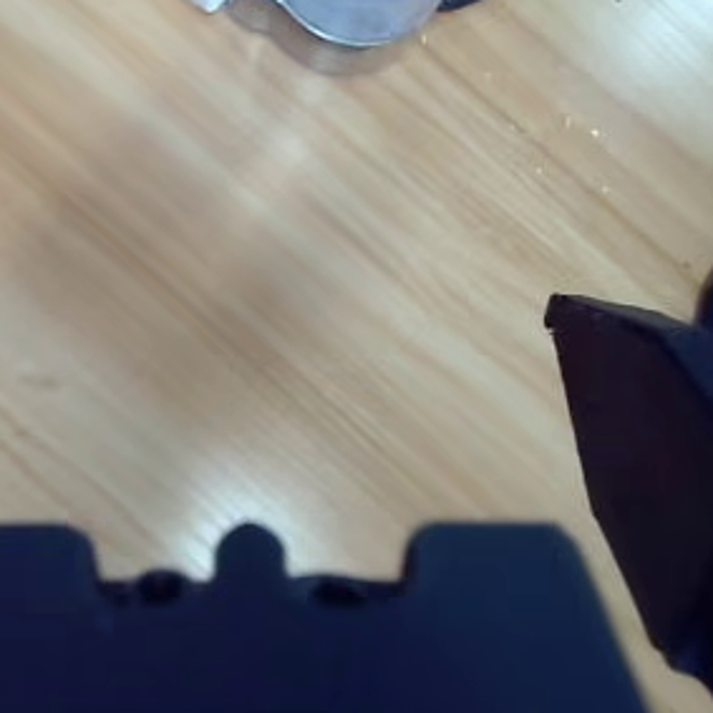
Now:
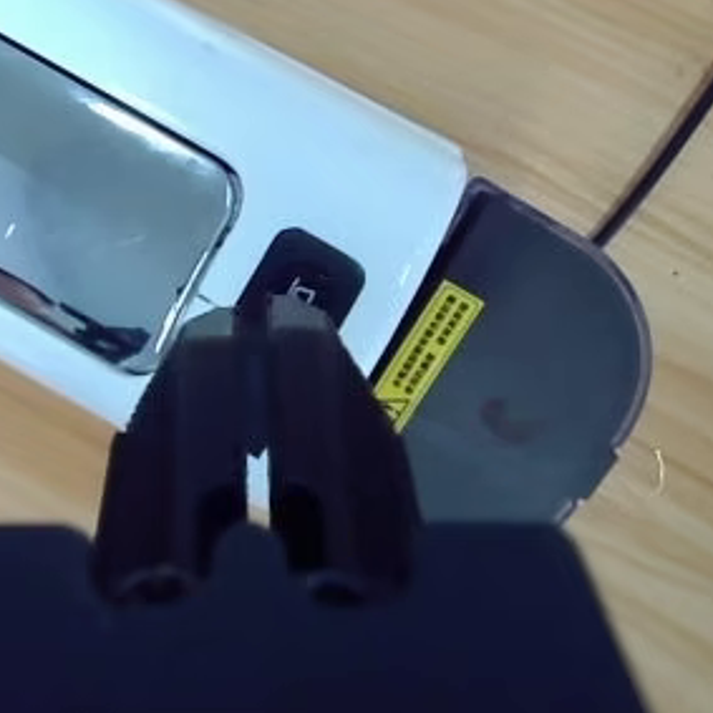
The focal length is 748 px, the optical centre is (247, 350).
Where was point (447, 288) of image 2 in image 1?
out of view
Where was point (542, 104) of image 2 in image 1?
out of view
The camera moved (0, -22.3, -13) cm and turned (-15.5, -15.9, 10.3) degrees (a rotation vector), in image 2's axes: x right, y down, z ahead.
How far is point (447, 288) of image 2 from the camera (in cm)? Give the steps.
In image 1: out of view, so can't triangulate
Depth by eye ≈ 19.8 cm
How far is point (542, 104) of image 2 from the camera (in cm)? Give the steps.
In image 1: out of view, so can't triangulate
Depth by eye ≈ 34.1 cm
